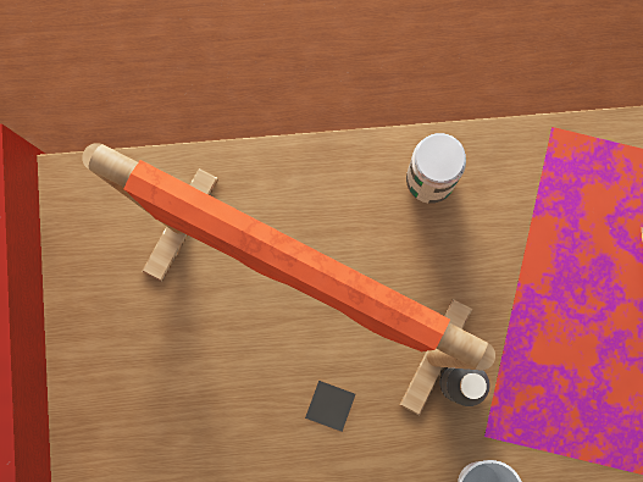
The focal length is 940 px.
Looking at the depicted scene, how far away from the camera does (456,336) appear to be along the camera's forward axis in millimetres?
826

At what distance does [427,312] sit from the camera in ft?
2.713

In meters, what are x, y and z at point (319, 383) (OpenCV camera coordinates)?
(-0.003, 0.192, 1.268)

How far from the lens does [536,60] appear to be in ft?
7.255

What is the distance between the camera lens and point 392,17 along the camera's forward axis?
7.329 ft

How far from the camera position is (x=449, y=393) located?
116.1 centimetres

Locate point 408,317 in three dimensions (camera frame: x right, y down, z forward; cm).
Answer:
(7.6, 6.8, 82.4)

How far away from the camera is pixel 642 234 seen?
1.280 metres

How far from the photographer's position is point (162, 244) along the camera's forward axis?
1.288 meters

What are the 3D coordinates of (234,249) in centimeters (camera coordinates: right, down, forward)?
(-7.9, 0.8, 87.0)

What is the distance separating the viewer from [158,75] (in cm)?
223.2

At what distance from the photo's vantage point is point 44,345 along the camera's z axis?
4.211ft
